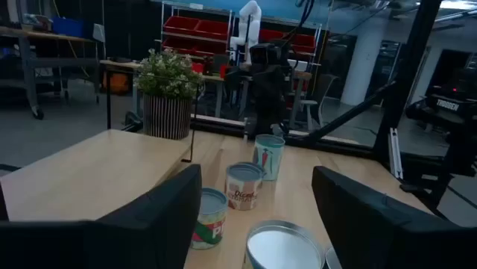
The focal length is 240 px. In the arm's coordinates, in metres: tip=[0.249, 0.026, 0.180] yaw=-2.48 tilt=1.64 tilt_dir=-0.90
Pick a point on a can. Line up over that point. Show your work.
Can: pixel (282, 245)
Spot straight below the gripper: below the picture
Offset right in the picture ≈ 0.043 m
Offset up in the picture ≈ 0.084 m
Picture right, in the arm's axes = (cos(yaw), sin(yaw)) = (cos(-2.48), sin(-2.48)) = (-0.789, -0.614)
Picture up, in the arm's axes = (-sin(yaw), cos(yaw)) = (0.614, -0.789)
Move = offset right * picture right + offset up * picture up = 0.043 * (-0.789, -0.614) + 0.084 * (0.614, -0.789) = (0.018, -0.093) m
New position = tip + move = (0.249, 0.026) + (0.018, -0.093) = (0.267, -0.067) m
Distance to move = sqrt(0.018^2 + (-0.093)^2) = 0.095 m
Lined up already (within 0.02 m)? 0.095 >= 0.02, so no
